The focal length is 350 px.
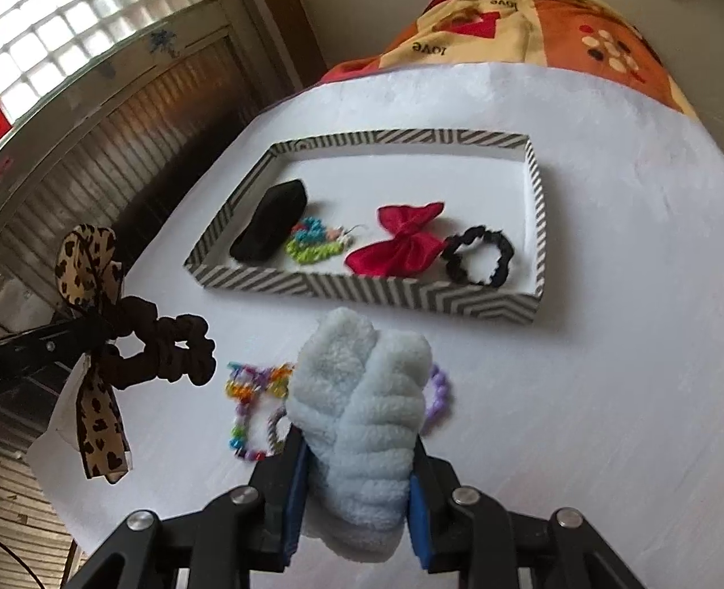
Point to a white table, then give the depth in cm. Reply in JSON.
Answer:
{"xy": [619, 349], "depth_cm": 20.6}

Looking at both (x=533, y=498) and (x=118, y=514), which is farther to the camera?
(x=118, y=514)

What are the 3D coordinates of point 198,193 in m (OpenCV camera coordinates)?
(-0.250, -0.163, 0.485)

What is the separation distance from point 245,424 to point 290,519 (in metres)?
0.194

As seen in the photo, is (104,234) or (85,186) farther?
(85,186)

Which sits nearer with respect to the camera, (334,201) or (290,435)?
(290,435)

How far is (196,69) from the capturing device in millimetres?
533

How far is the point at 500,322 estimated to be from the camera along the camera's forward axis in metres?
0.244

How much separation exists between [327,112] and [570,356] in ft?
1.528

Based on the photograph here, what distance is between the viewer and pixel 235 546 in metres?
0.054

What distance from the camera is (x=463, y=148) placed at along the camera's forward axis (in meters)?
0.370

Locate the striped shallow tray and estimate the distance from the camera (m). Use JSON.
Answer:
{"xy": [365, 287], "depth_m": 0.262}

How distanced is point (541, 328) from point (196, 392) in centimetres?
28.9

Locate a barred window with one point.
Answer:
[76,26]

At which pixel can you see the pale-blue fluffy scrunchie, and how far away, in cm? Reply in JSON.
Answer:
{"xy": [365, 423], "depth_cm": 9.4}

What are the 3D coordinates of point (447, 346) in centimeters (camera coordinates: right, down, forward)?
(6.2, 3.6, 24.4)

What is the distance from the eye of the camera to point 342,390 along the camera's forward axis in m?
0.102

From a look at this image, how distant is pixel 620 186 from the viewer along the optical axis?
0.300m

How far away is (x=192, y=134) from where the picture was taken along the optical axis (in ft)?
1.914

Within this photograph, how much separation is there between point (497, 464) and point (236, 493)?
0.571 ft

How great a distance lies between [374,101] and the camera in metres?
0.455
